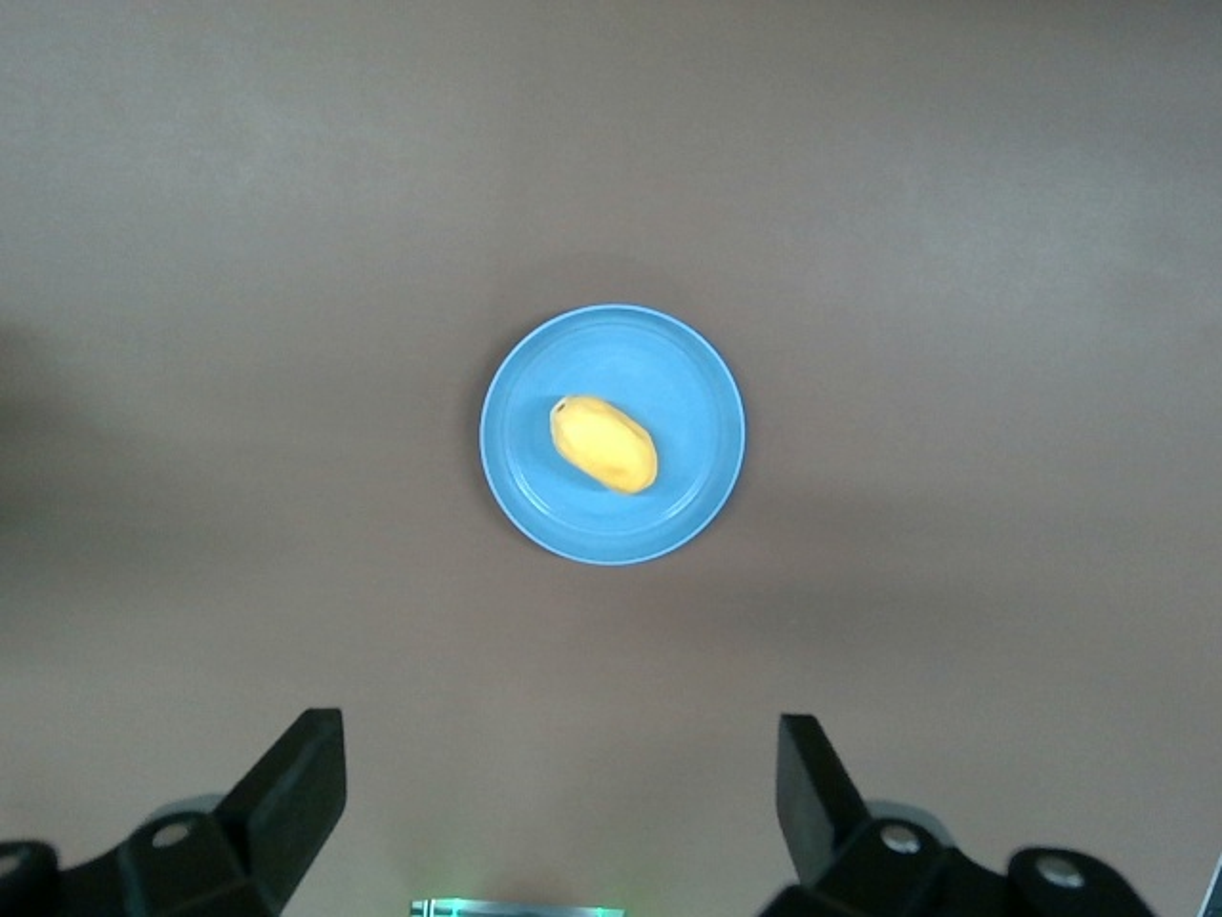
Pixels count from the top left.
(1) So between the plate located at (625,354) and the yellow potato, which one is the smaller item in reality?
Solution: yellow potato
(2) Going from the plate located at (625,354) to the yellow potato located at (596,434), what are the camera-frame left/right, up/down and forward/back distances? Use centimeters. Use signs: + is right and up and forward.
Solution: -2.0, -6.2, -4.1
